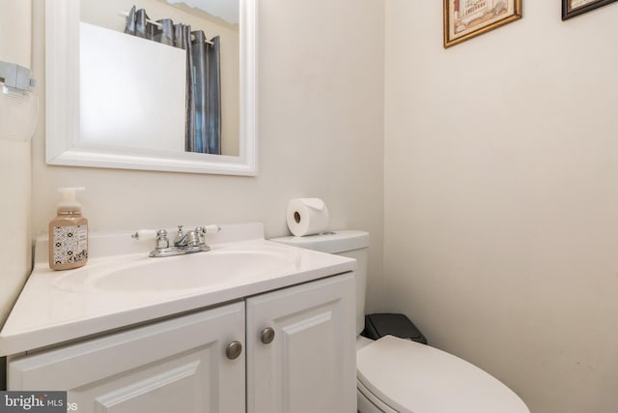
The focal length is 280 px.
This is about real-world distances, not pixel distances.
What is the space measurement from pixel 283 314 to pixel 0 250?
0.46 m

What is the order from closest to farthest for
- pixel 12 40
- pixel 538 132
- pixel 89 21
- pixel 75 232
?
pixel 12 40
pixel 75 232
pixel 89 21
pixel 538 132

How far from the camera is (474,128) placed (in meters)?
1.17

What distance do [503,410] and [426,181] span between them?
90 cm

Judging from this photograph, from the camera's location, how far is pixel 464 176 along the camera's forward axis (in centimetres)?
120

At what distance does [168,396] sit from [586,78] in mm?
1401

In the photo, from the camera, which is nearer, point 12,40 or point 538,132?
point 12,40

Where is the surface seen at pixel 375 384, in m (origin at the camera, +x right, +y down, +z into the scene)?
(0.19, 0.52, 0.82)

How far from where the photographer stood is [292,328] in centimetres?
59

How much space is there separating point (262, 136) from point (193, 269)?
54 centimetres

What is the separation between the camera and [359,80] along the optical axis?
1395 mm

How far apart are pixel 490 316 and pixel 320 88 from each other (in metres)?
1.18

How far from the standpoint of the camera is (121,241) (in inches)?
30.3

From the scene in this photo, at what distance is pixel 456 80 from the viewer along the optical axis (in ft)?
4.03

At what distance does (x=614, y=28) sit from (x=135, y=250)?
1576mm

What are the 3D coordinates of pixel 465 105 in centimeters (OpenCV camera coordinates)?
(67, -43, 120)

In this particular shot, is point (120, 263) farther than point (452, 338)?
No

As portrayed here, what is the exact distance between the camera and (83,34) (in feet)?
2.48

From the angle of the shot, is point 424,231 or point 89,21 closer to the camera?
point 89,21

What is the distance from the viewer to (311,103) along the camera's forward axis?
1.21 meters

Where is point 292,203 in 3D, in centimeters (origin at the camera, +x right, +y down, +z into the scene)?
(-7, -1, 111)

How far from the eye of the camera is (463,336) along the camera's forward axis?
1201 millimetres

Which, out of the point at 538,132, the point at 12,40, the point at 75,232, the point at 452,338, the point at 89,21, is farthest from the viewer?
the point at 452,338
